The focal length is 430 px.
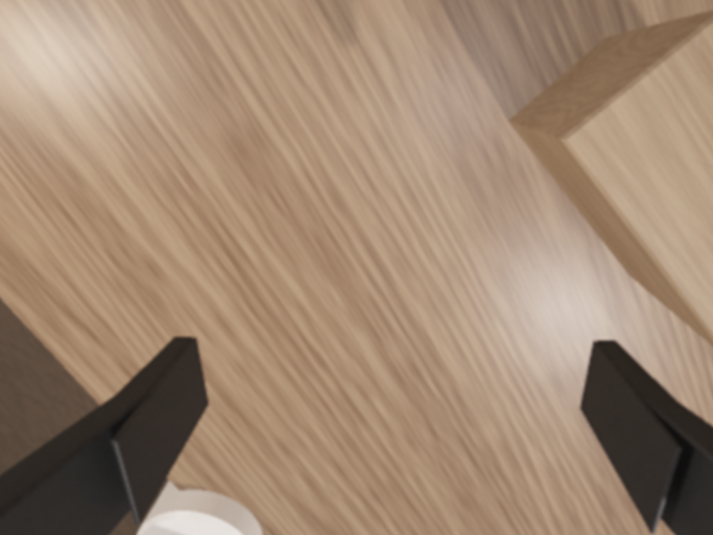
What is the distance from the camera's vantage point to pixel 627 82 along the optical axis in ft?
0.420

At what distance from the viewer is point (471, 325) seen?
0.258 metres

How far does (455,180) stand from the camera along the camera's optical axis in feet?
0.735

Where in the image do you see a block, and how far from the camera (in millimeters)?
(698,180), 134 millimeters

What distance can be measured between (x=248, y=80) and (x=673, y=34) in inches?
7.18

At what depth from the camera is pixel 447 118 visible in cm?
21.2

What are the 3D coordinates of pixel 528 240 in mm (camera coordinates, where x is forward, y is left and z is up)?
(232, -98, 16)

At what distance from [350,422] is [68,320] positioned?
0.194 meters

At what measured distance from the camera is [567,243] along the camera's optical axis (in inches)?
9.07

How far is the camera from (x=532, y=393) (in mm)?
272

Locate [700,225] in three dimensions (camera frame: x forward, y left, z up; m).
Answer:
(0.140, -0.121, 0.015)

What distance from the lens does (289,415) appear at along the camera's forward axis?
30.1cm

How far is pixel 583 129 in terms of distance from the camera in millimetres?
132
